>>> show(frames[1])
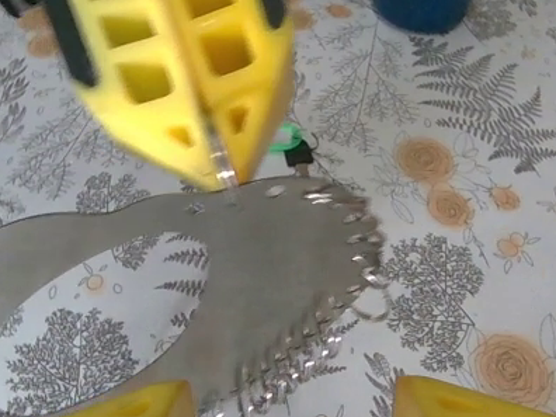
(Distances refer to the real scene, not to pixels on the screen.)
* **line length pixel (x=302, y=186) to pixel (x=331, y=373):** 179 mm
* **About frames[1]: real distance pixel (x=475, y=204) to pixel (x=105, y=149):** 244 mm
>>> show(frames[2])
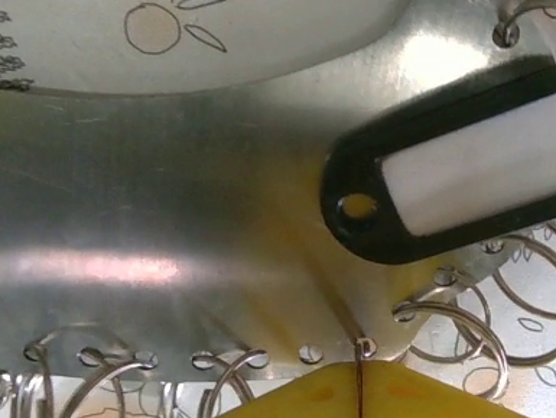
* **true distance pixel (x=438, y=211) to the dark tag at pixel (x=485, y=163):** 10 mm
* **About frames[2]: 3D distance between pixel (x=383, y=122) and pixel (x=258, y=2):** 27 mm
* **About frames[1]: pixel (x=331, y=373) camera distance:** 280 mm
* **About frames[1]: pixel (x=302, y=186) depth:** 127 mm
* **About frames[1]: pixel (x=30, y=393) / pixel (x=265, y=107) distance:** 219 mm
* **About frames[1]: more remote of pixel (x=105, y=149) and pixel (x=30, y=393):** pixel (x=105, y=149)
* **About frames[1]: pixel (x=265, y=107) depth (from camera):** 123 mm
